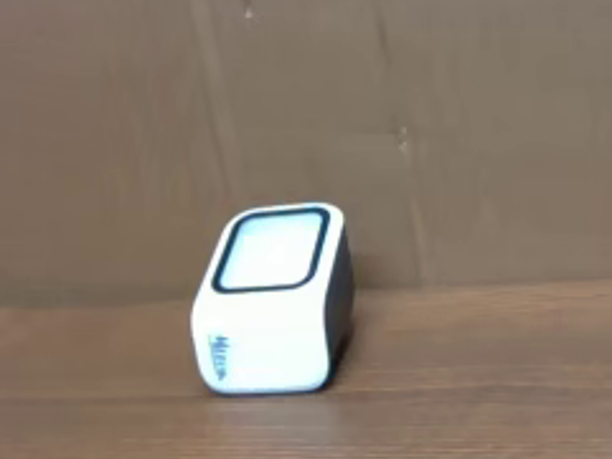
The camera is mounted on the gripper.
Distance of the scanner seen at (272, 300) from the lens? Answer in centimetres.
approximately 52.3 cm

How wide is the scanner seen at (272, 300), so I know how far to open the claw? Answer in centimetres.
approximately 10.3 cm

